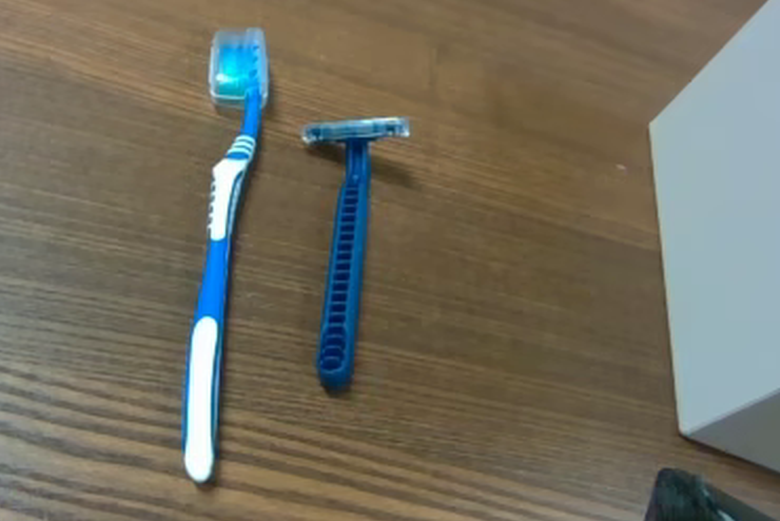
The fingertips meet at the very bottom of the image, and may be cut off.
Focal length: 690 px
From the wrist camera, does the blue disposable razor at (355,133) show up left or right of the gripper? Right, judging by the image.
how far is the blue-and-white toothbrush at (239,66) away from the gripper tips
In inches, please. approx 8.7 inches
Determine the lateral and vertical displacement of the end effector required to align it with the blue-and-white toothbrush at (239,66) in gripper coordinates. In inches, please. It's 1.3 inches left and 0.8 inches up in the gripper's frame.
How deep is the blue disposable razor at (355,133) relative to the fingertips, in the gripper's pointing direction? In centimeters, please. Around 20.0 centimeters to go.
